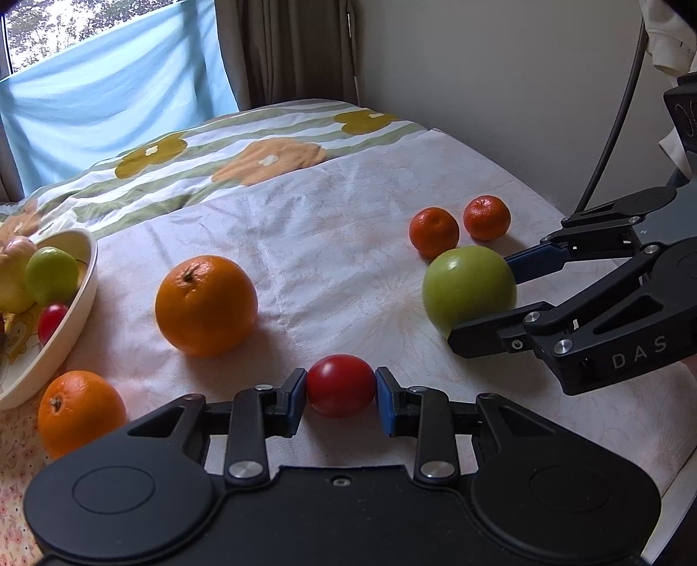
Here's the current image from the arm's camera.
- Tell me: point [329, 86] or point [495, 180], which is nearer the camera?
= point [495, 180]
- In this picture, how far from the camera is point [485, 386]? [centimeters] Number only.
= 16.2
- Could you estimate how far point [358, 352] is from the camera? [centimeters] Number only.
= 18.0
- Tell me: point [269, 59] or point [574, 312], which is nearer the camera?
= point [574, 312]
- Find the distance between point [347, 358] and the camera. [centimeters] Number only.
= 14.6
